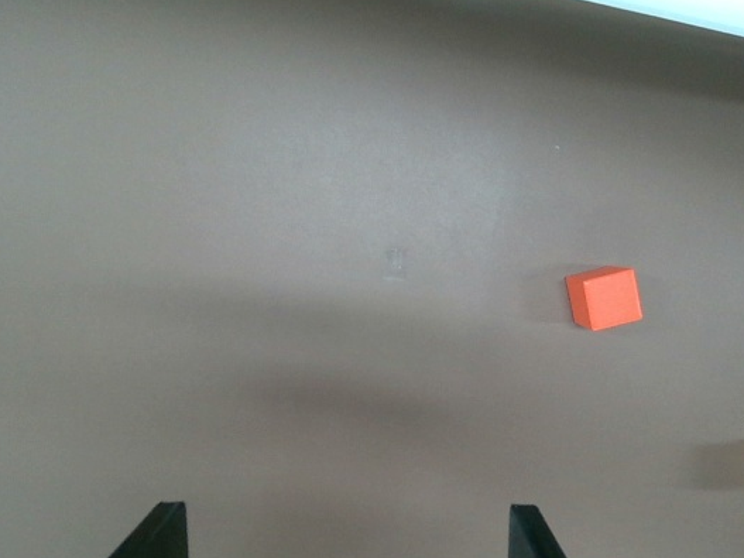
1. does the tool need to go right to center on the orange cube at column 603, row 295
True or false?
True
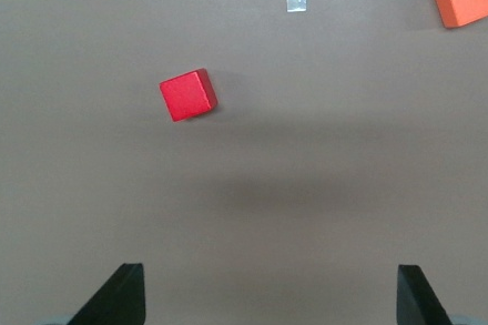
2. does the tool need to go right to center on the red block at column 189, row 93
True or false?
False
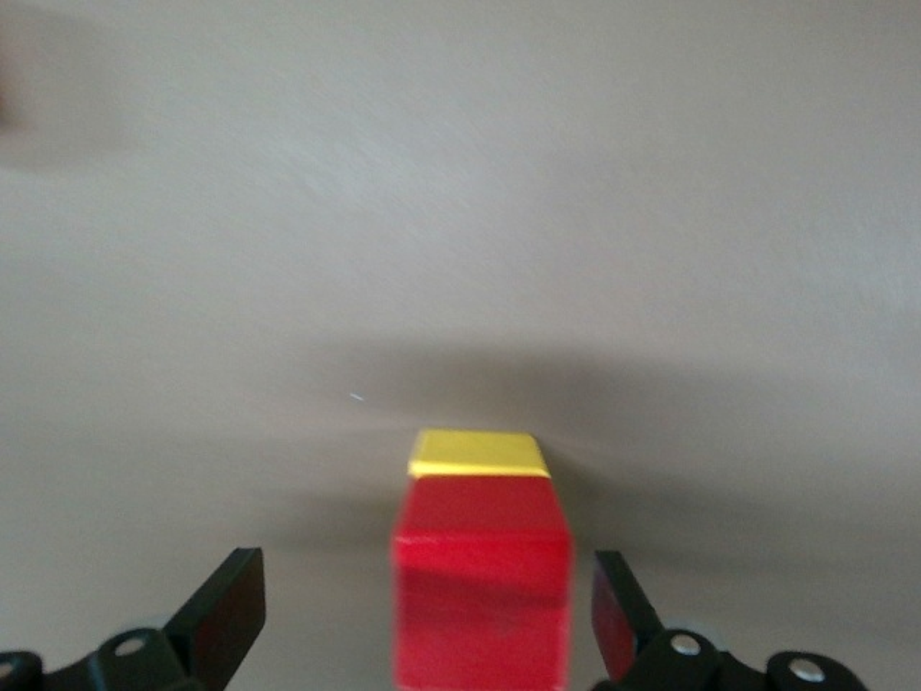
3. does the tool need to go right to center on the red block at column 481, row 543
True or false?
True
